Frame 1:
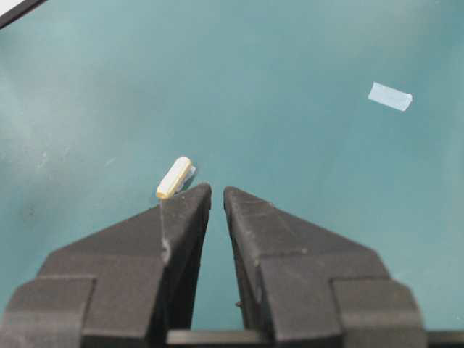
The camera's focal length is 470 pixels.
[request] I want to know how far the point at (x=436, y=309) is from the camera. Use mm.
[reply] 222
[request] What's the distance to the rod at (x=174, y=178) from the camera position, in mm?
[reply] 229
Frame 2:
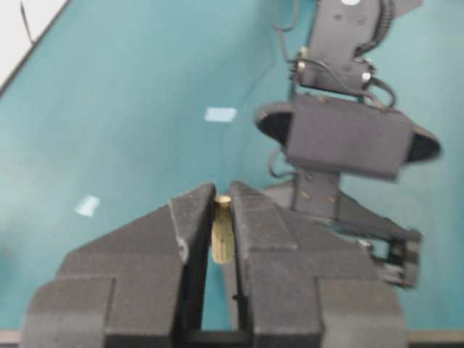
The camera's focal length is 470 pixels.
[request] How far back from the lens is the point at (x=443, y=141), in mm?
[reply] 457
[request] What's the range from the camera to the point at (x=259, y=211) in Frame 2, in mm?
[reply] 112
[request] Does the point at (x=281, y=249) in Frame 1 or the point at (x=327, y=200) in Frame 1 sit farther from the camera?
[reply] point at (x=327, y=200) in Frame 1
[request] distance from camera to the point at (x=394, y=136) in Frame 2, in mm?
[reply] 227
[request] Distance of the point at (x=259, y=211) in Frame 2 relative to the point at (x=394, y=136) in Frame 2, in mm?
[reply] 139
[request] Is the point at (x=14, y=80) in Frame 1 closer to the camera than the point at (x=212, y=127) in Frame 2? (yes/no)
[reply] Yes.
